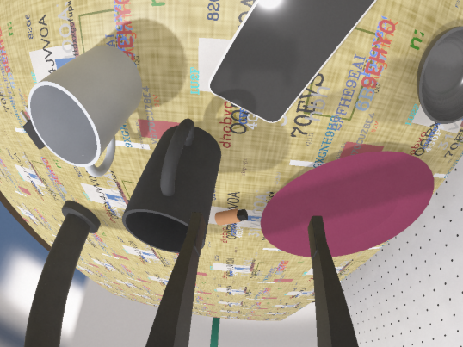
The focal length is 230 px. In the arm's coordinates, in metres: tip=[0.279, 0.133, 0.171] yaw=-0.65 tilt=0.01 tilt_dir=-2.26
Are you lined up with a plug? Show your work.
Plug: at (231, 216)
Spot straight below the gripper: (260, 119)
Error right in the picture ≈ -0.034 m
Error up in the picture ≈ -0.142 m
Picture right, in the arm's axes = (cos(yaw), sin(yaw)) = (cos(-0.65), sin(-0.65)) = (0.796, -0.605)
Picture up, in the arm's axes = (-sin(yaw), cos(yaw)) = (0.605, 0.796)
Move = error right · picture right + error up · picture up = -0.034 · (0.796, -0.605) + (-0.142) · (0.605, 0.796) = (-0.113, -0.092) m
Goal = tip + move = (0.279, 0.133) + (-0.113, -0.092) = (0.166, 0.041) m
Distance to move = √((-0.113)² + (-0.092)²) = 0.146 m
Lined up (within 0.02 m)? 0.146 ≥ 0.02, so no
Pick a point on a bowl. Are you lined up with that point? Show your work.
Bowl: at (453, 74)
Spot straight below the gripper: (260, 119)
Error right in the picture ≈ 0.194 m
Error up in the picture ≈ 0.074 m
Picture right, in the arm's axes = (cos(yaw), sin(yaw)) = (cos(-0.65), sin(-0.65)) = (0.796, -0.605)
Picture up, in the arm's axes = (-sin(yaw), cos(yaw)) = (0.605, 0.796)
Move = error right · picture right + error up · picture up = 0.194 · (0.796, -0.605) + 0.074 · (0.605, 0.796) = (0.199, -0.058) m
Goal = tip + move = (0.279, 0.133) + (0.199, -0.058) = (0.478, 0.075) m
Distance to move = √(0.199² + (-0.058)²) = 0.207 m
Lined up (within 0.02 m)? 0.207 ≥ 0.02, so no
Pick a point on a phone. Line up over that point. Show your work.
Phone: at (292, 30)
Spot straight below the gripper: (260, 119)
Error right in the picture ≈ 0.022 m
Error up in the picture ≈ 0.086 m
Picture right, in the arm's axes = (cos(yaw), sin(yaw)) = (cos(-0.65), sin(-0.65)) = (0.796, -0.605)
Picture up, in the arm's axes = (-sin(yaw), cos(yaw)) = (0.605, 0.796)
Move = error right · picture right + error up · picture up = 0.022 · (0.796, -0.605) + 0.086 · (0.605, 0.796) = (0.070, 0.055) m
Goal = tip + move = (0.279, 0.133) + (0.070, 0.055) = (0.349, 0.188) m
Distance to move = √(0.070² + 0.055²) = 0.089 m
Lined up already (within 0.02 m)? 0.089 ≥ 0.02, so no
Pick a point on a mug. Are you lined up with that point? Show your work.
Mug: at (185, 193)
Spot straight below the gripper: (260, 119)
Error right in the picture ≈ -0.053 m
Error up in the picture ≈ -0.015 m
Picture right, in the arm's axes = (cos(yaw), sin(yaw)) = (cos(-0.65), sin(-0.65)) = (0.796, -0.605)
Picture up, in the arm's axes = (-sin(yaw), cos(yaw)) = (0.605, 0.796)
Move = error right · picture right + error up · picture up = -0.053 · (0.796, -0.605) + (-0.015) · (0.605, 0.796) = (-0.051, 0.020) m
Goal = tip + move = (0.279, 0.133) + (-0.051, 0.020) = (0.228, 0.153) m
Distance to move = √((-0.051)² + 0.020²) = 0.055 m
Lined up (within 0.02 m)? 0.055 ≥ 0.02, so no
